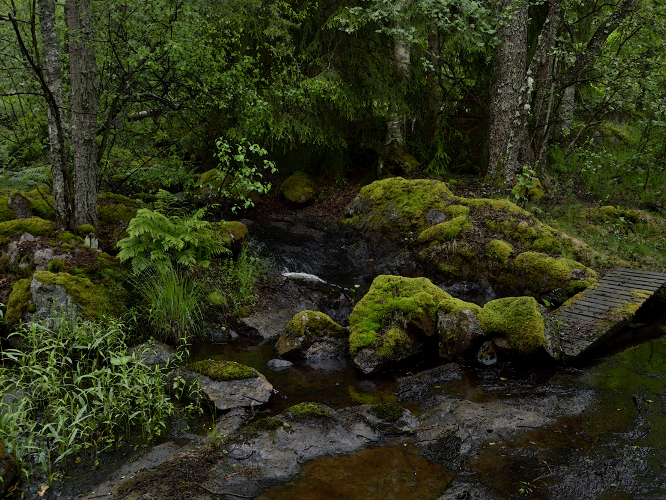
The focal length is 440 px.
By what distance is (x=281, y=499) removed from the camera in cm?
346

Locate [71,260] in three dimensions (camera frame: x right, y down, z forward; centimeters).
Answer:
(-407, 17, 671)

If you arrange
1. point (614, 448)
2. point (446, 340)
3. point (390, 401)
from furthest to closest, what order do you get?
point (446, 340) → point (390, 401) → point (614, 448)

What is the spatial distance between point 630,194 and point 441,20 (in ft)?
22.2

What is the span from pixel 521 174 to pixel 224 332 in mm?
8258

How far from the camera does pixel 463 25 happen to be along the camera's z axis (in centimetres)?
1002

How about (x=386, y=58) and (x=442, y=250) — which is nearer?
(x=442, y=250)

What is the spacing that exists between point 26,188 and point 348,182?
9.07 metres

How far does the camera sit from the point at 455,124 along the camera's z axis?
15.0m

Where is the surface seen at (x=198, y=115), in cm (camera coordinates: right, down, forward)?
(-275, -275, 890)

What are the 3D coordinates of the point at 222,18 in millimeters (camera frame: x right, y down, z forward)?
(-2530, -5286, 9982)

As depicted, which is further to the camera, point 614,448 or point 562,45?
point 562,45

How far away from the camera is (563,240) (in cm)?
852

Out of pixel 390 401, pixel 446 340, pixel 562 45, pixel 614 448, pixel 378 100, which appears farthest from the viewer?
pixel 378 100

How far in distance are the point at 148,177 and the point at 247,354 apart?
4809mm

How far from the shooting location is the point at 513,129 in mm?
10487

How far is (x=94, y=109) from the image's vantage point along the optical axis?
7274 millimetres

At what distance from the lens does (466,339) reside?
611cm

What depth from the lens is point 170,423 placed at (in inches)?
177

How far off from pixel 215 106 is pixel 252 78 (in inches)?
52.0

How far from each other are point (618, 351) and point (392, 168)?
8.54m

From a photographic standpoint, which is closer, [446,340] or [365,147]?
[446,340]

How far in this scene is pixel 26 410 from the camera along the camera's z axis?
3.93 metres
